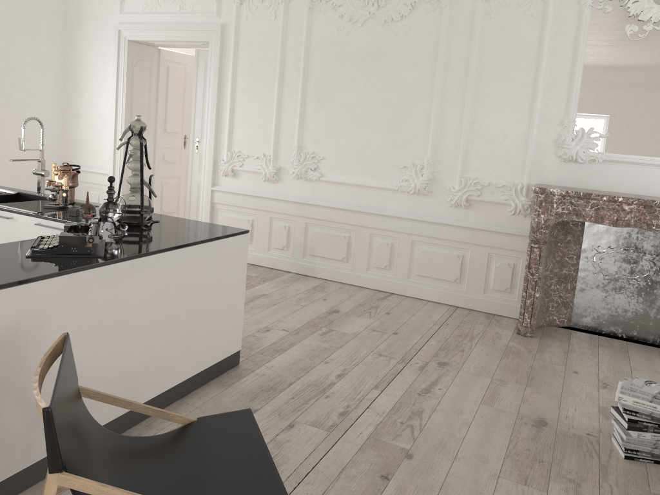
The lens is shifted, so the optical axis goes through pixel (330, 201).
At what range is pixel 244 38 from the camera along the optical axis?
6160 mm

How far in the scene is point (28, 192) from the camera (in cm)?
433

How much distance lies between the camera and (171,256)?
115 inches

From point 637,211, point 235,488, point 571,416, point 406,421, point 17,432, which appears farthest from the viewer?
point 637,211

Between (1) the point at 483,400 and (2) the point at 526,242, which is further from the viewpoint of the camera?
(2) the point at 526,242

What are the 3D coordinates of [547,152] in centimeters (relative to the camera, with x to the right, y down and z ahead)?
(189, -43, 495)

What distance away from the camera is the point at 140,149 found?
10.9 ft

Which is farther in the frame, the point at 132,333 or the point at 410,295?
the point at 410,295

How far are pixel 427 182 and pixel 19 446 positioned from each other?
3.96m

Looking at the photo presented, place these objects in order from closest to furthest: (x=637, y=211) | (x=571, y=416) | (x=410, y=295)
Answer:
(x=571, y=416) < (x=637, y=211) < (x=410, y=295)

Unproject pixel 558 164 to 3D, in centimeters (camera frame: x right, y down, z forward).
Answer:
(198, -32, 492)

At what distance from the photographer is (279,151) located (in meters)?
6.09

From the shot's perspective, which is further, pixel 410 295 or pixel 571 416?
pixel 410 295

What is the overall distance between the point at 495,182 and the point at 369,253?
1425 millimetres

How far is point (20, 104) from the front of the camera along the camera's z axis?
6.84 m

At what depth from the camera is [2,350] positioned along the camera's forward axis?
2127 mm

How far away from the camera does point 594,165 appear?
15.8 feet

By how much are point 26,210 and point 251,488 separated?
8.38 feet

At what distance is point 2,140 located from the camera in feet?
22.0

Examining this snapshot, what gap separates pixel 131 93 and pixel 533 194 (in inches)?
196

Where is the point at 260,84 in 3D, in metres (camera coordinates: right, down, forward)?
(-0.75, -1.26, 6.12)

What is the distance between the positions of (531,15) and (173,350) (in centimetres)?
400

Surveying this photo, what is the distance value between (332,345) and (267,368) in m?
0.64
